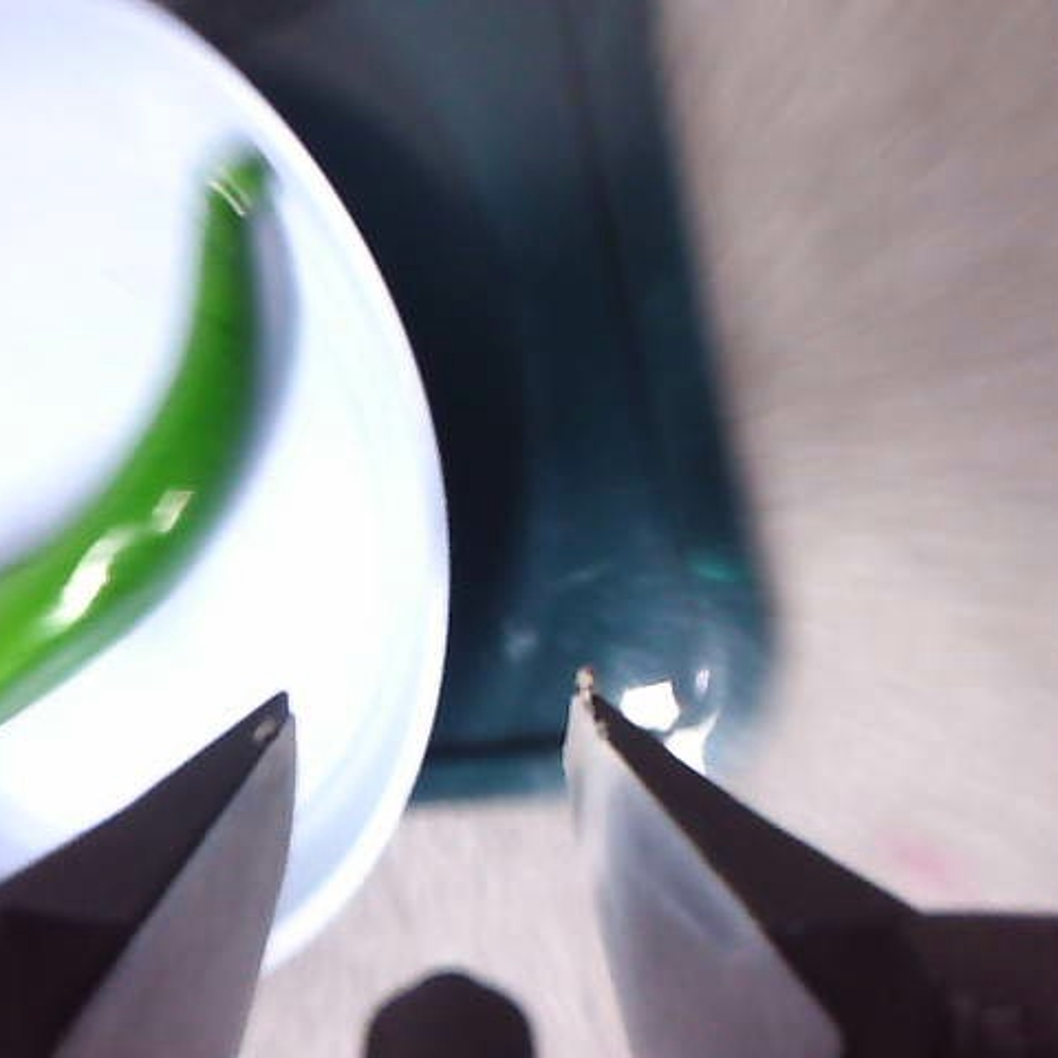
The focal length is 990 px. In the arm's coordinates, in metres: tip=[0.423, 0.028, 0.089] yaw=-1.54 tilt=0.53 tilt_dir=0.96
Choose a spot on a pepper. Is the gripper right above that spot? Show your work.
Pepper: at (87, 563)
Spot straight below the gripper: (583, 671)
Error right in the picture ~ -0.089 m
Error up in the picture ~ 0.018 m
Picture right, in the arm's axes = (cos(yaw), sin(yaw)) = (cos(-1.54), sin(-1.54)) = (0.031, -1.000)
Picture up, in the arm's axes = (-sin(yaw), cos(yaw)) = (1.000, 0.031)
Move = error right * picture right + error up * picture up = -0.089 * (0.031, -1.000) + 0.018 * (1.000, 0.031) = (0.015, 0.090) m
Goal = tip + move = (0.423, 0.028) + (0.015, 0.090) = (0.438, 0.118) m
Length of the move = sqrt(0.015**2 + 0.090**2) = 0.091 m
Lined up (within 0.02 m)? 0.091 >= 0.02, so no
